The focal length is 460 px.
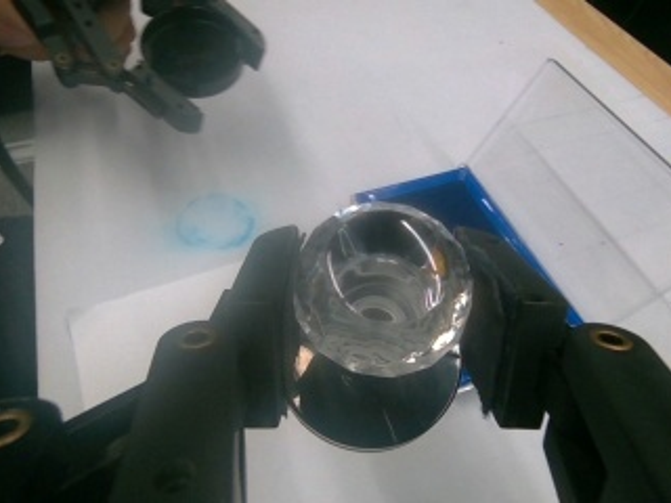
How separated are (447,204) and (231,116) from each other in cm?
17.7

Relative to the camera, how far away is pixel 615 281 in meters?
0.285

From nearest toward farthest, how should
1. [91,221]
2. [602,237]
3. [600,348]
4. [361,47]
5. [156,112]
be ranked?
[600,348]
[156,112]
[91,221]
[602,237]
[361,47]

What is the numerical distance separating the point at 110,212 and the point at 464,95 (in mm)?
290

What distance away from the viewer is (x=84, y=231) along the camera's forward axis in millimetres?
280

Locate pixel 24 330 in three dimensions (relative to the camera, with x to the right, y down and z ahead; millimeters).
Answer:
(-188, 48, 275)

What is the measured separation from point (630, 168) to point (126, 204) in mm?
298

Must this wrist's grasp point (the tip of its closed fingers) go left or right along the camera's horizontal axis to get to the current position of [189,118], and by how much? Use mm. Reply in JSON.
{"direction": "left", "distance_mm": 85}

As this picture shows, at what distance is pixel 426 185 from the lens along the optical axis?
30.1 centimetres

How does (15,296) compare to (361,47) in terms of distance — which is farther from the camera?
(361,47)

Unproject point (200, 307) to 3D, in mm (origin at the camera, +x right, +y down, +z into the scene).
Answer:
(-75, 31, 255)

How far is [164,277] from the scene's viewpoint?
26.5cm

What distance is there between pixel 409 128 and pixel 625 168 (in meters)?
0.157

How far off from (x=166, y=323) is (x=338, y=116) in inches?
8.06

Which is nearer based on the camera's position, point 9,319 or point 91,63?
point 91,63

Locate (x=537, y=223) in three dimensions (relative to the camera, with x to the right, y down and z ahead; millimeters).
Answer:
(138, -19, 308)

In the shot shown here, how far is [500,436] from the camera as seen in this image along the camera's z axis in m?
0.225

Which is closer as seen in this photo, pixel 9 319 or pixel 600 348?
pixel 600 348

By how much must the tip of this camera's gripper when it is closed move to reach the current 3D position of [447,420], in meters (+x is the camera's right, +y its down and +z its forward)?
(0.047, 0.078, 0.116)

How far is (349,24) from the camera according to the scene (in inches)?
17.12

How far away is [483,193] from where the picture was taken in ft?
0.972

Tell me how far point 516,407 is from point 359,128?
0.298 m

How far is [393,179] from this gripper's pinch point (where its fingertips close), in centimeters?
22.1

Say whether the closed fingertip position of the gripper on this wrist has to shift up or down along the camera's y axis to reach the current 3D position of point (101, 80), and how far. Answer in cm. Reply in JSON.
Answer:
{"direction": "up", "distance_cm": 9.4}

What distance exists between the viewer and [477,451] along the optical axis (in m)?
0.221

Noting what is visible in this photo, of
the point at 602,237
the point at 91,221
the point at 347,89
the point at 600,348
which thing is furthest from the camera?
the point at 347,89

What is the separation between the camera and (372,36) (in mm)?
425
